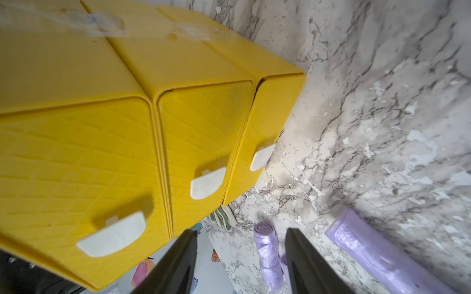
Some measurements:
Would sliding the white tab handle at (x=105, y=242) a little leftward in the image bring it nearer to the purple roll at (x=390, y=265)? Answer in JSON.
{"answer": "no"}

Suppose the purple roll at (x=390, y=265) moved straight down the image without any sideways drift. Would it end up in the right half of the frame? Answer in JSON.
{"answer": "yes"}

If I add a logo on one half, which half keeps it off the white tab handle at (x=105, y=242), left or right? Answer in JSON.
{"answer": "right"}

